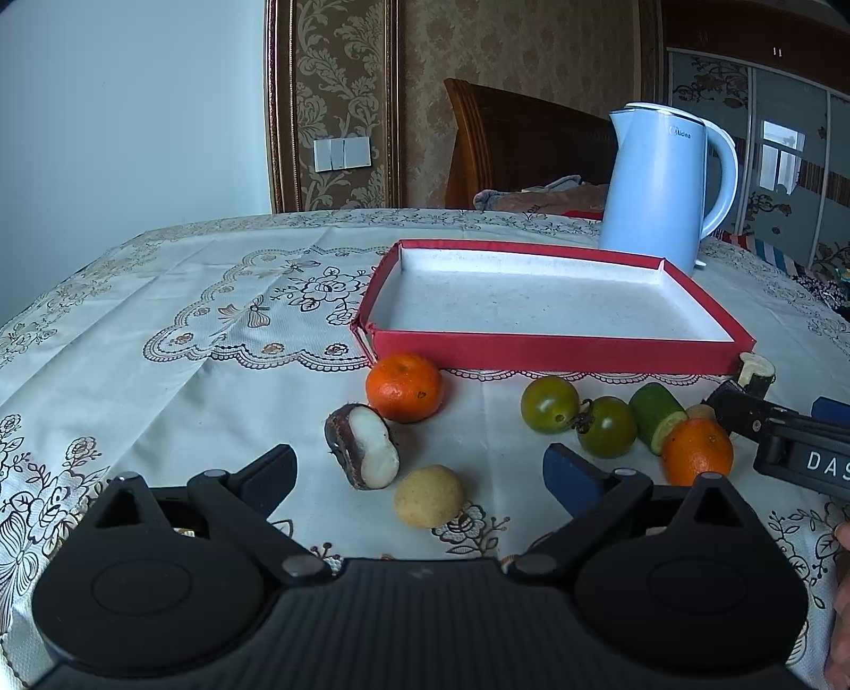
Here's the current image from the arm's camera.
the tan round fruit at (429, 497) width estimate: 3.1 cm
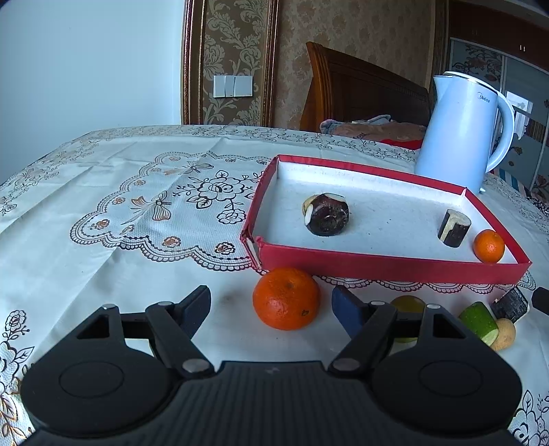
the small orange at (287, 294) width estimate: 4.2 cm
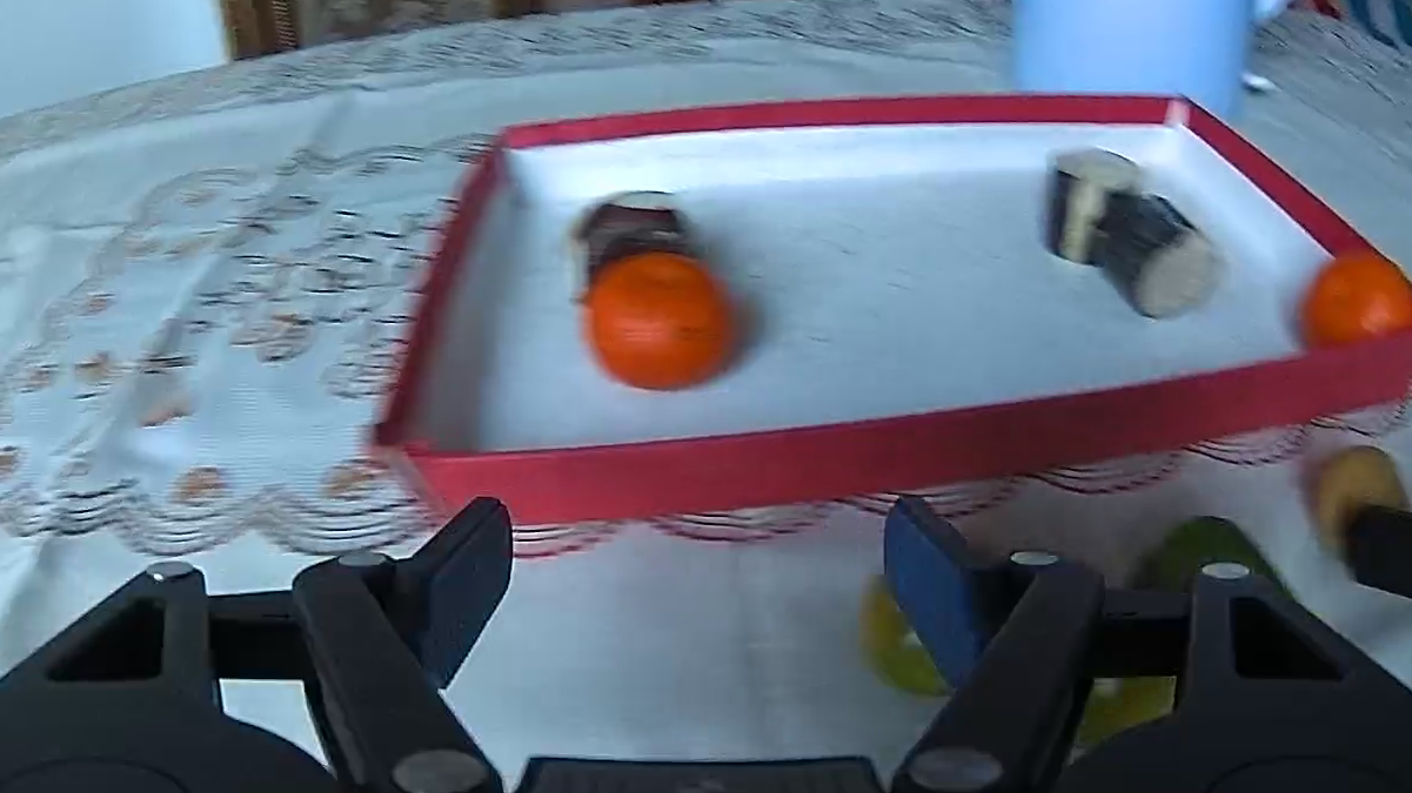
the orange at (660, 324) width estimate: 4.2 cm
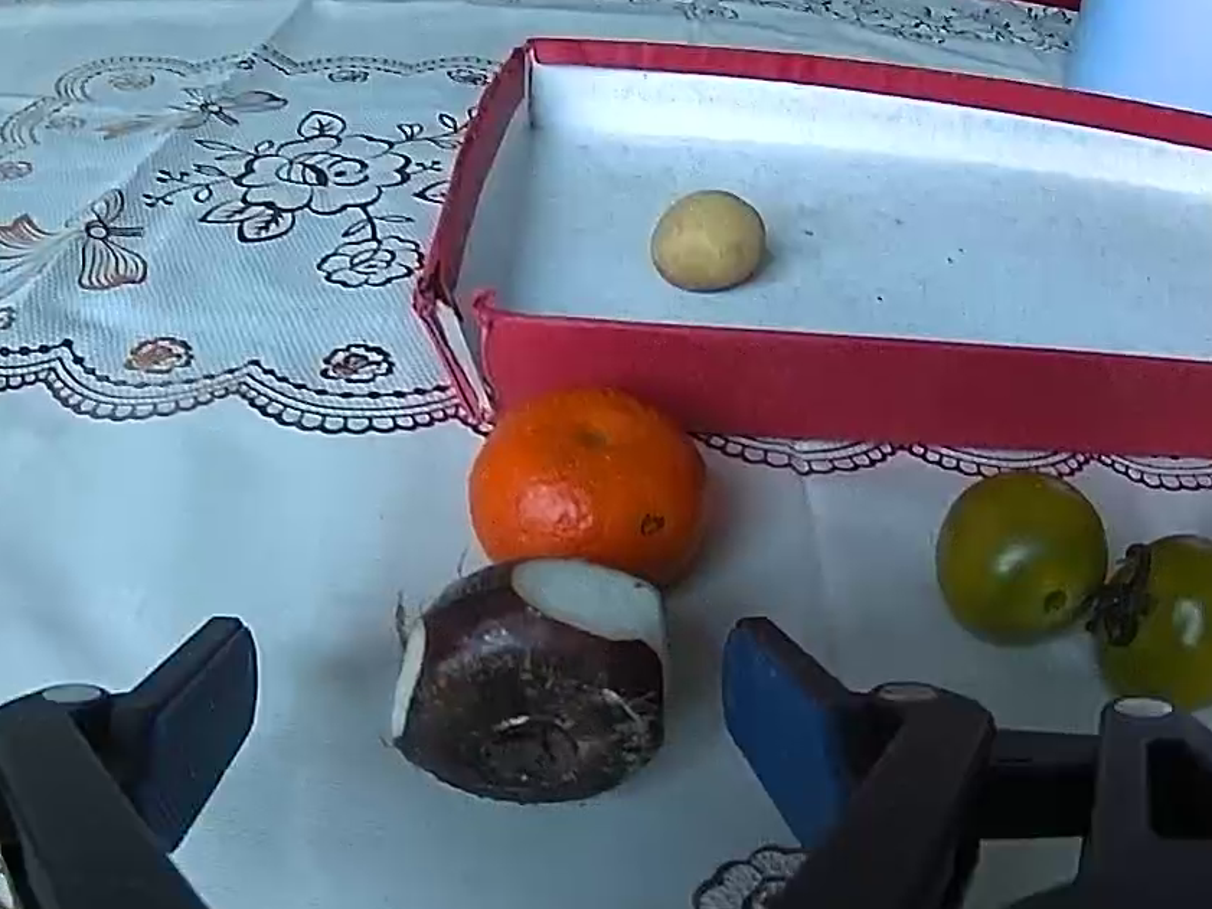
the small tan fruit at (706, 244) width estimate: 3.1 cm
